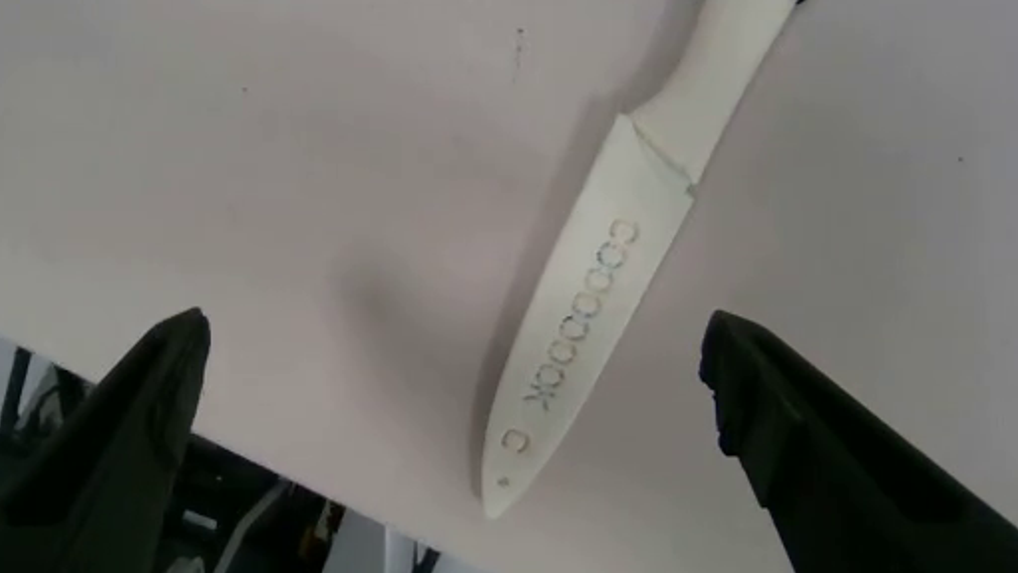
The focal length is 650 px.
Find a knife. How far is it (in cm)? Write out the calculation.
Position in the image: (637, 197)
Edges: (571, 210), (660, 259)
Apparent size = sqrt((660 - 571)**2 + (259 - 210)**2) = 102 px
True size ~ 2.6 cm
Depth = focal length * true size / apparent size = 650 * 2.6 / 102 = 16.6 cm
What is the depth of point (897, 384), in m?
0.169
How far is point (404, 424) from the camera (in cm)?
18.6
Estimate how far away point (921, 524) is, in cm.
7.4
